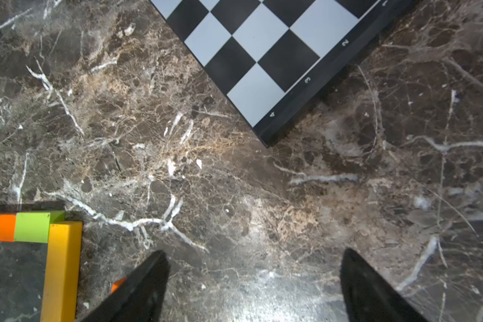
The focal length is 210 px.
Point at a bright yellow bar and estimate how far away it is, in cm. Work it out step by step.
Pixel: (58, 307)
Edge pixels: (45, 270), (78, 273)
Apparent span = √((78 - 45)² + (273 - 270)²) = 33 px
Physical span ≈ 3.3 cm
Depth = focal length · physical span / apparent span = 210 · 3.3 / 33 = 21.0 cm
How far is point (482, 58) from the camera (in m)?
0.14
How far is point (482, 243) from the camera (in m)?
0.12
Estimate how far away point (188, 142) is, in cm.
20.0
